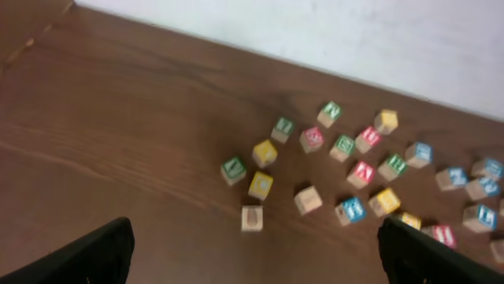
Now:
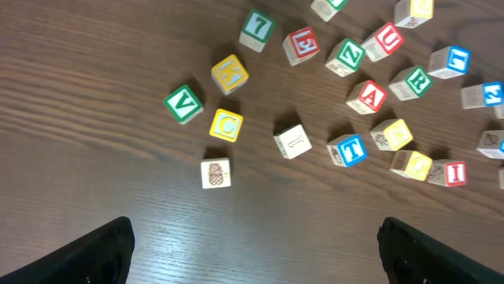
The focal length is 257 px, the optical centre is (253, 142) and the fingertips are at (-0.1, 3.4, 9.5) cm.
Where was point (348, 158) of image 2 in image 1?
[351, 215]
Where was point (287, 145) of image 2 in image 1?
[304, 201]
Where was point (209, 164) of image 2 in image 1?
[247, 209]
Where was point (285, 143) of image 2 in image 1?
[303, 199]
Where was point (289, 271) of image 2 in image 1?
out of view
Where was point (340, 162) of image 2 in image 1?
[345, 219]
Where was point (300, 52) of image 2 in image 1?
[311, 142]
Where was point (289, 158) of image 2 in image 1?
[306, 214]
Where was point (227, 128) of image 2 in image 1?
[262, 186]
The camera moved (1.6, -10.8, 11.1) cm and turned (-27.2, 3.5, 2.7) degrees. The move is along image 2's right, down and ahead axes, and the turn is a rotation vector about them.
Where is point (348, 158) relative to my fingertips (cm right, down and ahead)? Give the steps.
Match in image 1: (351, 215)
Lens distortion: small
Without the rotation = (351, 215) rotated by (27.2, -3.5, -2.7) degrees = (332, 86)
Shift in y = 86 − 158 = -72 px
Pixels from centre = 86 − 142 = -56 px
Depth = (focal length × move down − pixels from centre × move ahead) ÷ shift = (257 × (-10.8) − (-56) × 11.1) ÷ (-72) = (-2775.6 − (-621.6)) ÷ (-72) = -2154 ÷ (-72) = 29.9 cm
Right of the camera = (x − centre x) × depth ÷ focal length = (348 − 253) × 29.9 ÷ 257 = 11.1 cm
Down from the camera = (y − centre y) × depth ÷ focal length = (158 − 142) × 29.9 ÷ 257 = 1.9 cm
From the fingertips = (right, down, depth) − fingertips = (11.1, 1.9, 29.9) − (-0.1, 3.4, 9.5) = (11.2, -1.5, 20.4) cm
Between the fingers? no
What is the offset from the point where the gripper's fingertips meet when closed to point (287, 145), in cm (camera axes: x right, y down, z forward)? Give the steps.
Match in image 1: (304, 201)
Lens distortion: small
Without the rotation = (304, 201) rotated by (27.2, -3.5, -2.7) degrees = (288, 75)
Shift in y = 75 − 145 = -70 px
Pixels from centre = 75 − 142 = -67 px
Depth = (focal length × move down − pixels from centre × move ahead) ÷ shift = (257 × (-10.8) − (-67) × 11.1) ÷ (-70) = (-2775.6 − (-743.7)) ÷ (-70) = -2031.9 ÷ (-70) = 29.0 cm
Right of the camera = (x − centre x) × depth ÷ focal length = (287 − 253) × 29.0 ÷ 257 = 3.8 cm
Down from the camera = (y − centre y) × depth ÷ focal length = (145 − 142) × 29.0 ÷ 257 = 0.3 cm
From the fingertips = (right, down, depth) − fingertips = (3.8, 0.3, 29.0) − (-0.1, 3.4, 9.5) = (3.9, -3.1, 19.5) cm
Between the fingers? no
